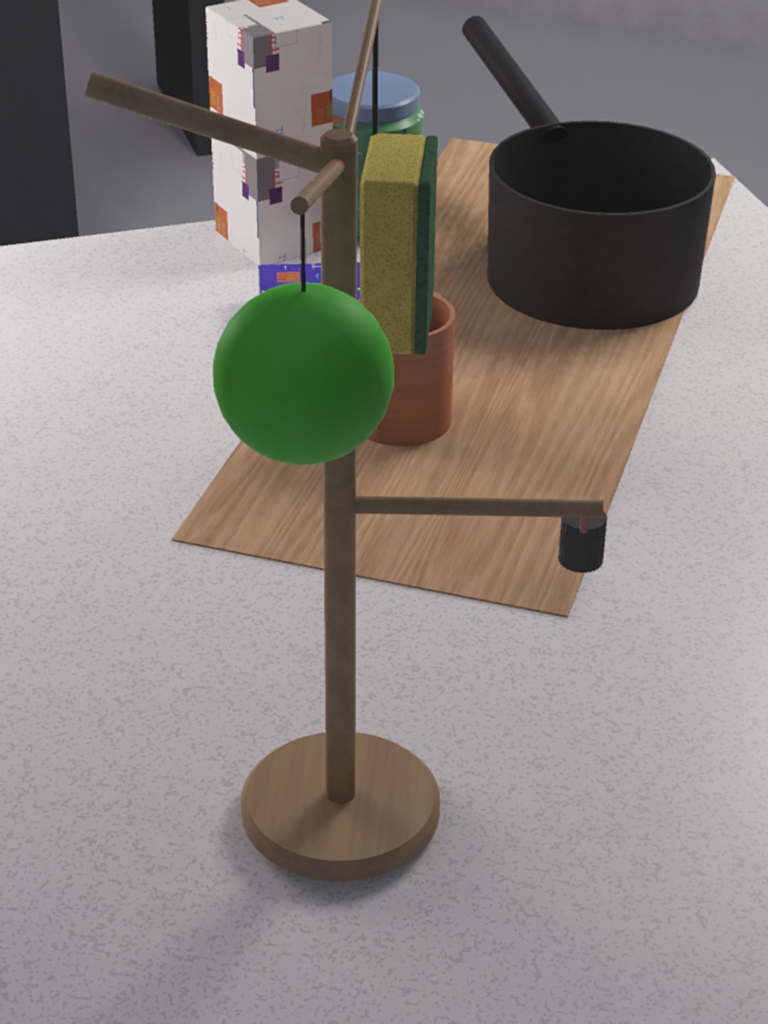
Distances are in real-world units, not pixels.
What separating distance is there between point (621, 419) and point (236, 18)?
1.391 feet

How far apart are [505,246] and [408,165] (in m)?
0.498

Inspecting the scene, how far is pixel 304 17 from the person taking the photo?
142.5 centimetres

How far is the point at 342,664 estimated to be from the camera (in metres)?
0.925

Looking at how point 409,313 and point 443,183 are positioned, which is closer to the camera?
point 409,313

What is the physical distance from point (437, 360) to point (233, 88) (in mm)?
327

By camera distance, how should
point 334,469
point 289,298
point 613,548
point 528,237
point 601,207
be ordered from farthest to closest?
point 601,207 → point 528,237 → point 613,548 → point 334,469 → point 289,298

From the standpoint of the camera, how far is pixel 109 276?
1.482 meters

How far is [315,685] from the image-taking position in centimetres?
107.6

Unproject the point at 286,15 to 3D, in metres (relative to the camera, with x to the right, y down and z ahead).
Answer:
(-0.073, -0.372, 1.429)

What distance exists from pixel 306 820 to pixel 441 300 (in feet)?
1.436

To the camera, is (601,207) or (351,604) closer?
(351,604)

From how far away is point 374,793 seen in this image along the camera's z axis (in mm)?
984

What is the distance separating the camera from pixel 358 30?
3.958 metres

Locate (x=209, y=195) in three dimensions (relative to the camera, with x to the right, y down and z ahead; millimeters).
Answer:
(-302, -547, 3295)

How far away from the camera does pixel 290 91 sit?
1431 mm

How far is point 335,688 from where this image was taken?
934mm
